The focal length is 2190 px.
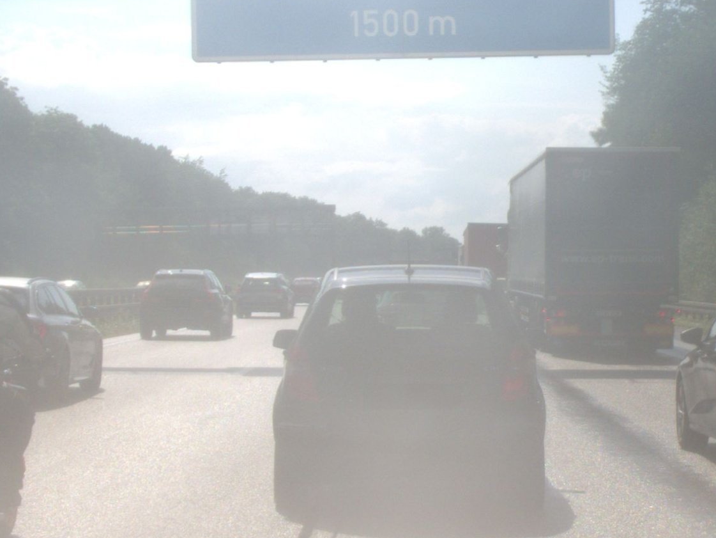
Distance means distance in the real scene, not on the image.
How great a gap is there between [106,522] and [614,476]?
183 inches

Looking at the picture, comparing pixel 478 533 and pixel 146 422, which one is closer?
pixel 478 533

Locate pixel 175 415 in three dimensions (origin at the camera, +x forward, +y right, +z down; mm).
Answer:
(23255, -1938, 1541)

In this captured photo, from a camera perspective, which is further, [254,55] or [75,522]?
[254,55]

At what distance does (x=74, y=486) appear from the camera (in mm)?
15669

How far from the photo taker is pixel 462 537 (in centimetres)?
1300

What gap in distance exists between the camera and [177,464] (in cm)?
1743

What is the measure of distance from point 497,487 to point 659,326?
92.8 ft

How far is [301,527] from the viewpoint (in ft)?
42.7

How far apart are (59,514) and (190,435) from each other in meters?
6.87

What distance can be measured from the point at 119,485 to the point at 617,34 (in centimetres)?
2705

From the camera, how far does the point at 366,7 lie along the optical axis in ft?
136

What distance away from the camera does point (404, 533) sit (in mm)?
12989

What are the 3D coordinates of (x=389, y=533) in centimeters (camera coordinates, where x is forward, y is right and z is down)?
(1300, 19, 156)

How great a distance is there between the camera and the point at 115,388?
28.4m

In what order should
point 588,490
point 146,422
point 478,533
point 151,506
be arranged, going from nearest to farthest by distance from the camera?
point 478,533
point 151,506
point 588,490
point 146,422

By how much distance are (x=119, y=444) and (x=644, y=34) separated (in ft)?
78.4

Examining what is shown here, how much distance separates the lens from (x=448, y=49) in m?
41.4

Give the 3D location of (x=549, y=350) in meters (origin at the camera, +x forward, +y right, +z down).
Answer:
(13.52, 1.19, 0.50)

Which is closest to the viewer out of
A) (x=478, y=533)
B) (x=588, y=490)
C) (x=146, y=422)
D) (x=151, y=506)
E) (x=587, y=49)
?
(x=478, y=533)

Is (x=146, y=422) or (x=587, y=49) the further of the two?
(x=587, y=49)

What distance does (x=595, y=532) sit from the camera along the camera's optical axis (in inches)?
515

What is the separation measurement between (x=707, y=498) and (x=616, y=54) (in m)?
27.3
